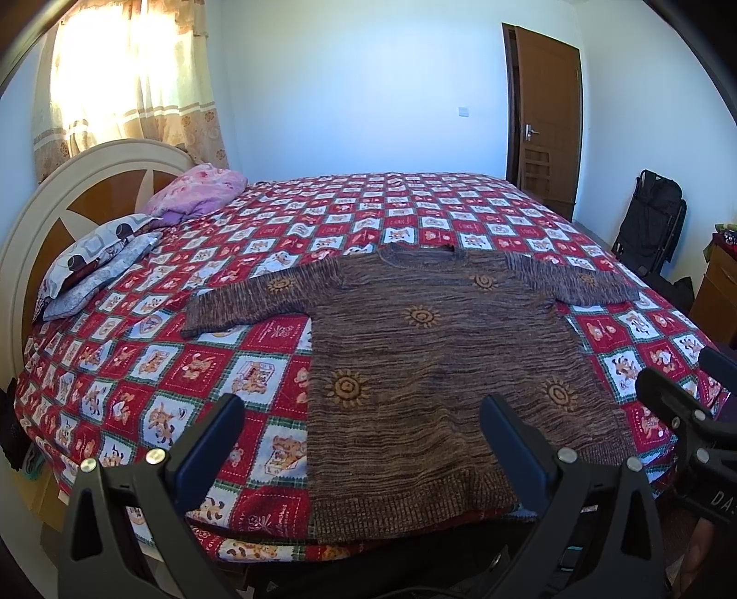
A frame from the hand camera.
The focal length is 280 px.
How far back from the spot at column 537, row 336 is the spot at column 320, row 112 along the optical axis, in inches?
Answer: 62.8 inches
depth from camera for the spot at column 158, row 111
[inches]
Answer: 40.4 inches
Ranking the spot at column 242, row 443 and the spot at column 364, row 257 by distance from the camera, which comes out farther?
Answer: the spot at column 364, row 257
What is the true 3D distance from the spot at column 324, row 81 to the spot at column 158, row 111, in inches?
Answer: 55.4 inches
